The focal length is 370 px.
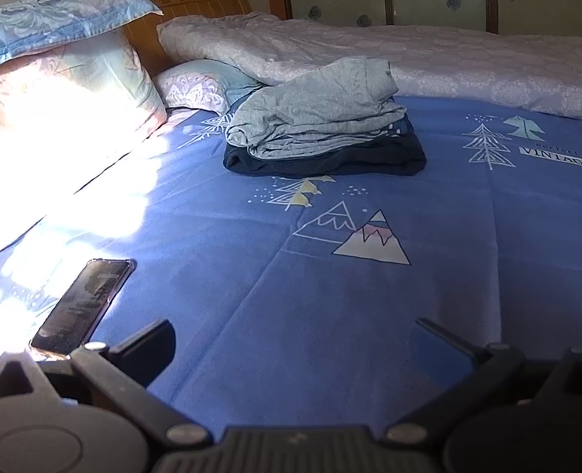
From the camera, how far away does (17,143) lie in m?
0.549

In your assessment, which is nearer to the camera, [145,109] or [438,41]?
[145,109]

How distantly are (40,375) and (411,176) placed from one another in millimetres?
568

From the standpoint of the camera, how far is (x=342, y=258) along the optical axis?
42.5 cm

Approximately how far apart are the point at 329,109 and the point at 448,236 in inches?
10.80

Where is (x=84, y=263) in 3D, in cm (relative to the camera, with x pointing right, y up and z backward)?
(-28.9, -3.7, -46.7)

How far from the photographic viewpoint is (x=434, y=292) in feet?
1.185

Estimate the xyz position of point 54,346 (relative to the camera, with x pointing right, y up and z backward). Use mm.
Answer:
(-258, -119, -334)

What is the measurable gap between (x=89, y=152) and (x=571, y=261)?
0.871 meters

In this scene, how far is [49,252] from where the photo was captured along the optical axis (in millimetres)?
498

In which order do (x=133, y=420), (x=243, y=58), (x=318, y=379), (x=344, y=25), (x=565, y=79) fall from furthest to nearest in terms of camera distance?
(x=344, y=25), (x=243, y=58), (x=565, y=79), (x=318, y=379), (x=133, y=420)

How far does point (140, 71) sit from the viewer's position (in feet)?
2.695

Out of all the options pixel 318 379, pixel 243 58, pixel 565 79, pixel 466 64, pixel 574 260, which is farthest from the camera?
pixel 243 58

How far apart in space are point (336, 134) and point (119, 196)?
39.8cm

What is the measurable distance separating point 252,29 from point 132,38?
50.9 centimetres

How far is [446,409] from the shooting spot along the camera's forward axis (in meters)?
0.065

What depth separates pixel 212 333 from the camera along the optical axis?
0.349 m

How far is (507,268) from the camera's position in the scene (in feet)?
1.211

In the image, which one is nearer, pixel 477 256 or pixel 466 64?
pixel 477 256

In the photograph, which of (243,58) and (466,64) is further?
(243,58)

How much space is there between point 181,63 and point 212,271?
94.4 cm

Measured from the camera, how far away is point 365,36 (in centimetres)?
135.1

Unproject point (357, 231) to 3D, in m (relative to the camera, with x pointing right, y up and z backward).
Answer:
(0.083, 0.006, -0.465)
